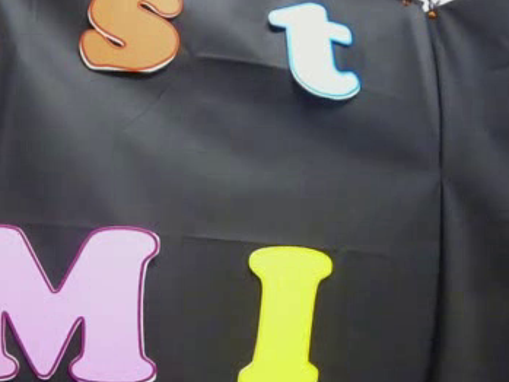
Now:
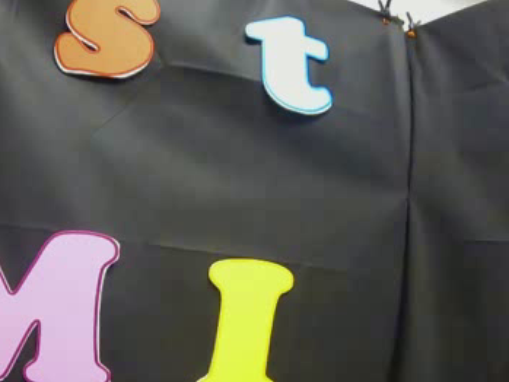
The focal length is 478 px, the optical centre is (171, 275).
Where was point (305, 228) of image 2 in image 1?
[341, 213]
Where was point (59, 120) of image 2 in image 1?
[89, 117]
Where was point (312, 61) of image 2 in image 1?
[337, 46]
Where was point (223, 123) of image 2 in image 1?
[254, 112]
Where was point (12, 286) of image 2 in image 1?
[54, 285]
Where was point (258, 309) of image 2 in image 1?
[299, 296]
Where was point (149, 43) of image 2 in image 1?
[174, 35]
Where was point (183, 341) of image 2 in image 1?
[226, 331]
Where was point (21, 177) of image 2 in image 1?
[56, 176]
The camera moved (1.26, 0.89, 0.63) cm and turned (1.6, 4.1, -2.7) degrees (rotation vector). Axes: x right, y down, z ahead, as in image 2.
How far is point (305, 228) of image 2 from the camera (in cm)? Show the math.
Match in image 1: (341, 213)
Lens distortion: too large to triangulate
Estimated depth ~ 93.8 cm
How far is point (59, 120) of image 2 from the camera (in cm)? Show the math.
Match in image 1: (89, 117)
Lens distortion: too large to triangulate
Estimated depth ~ 83.3 cm
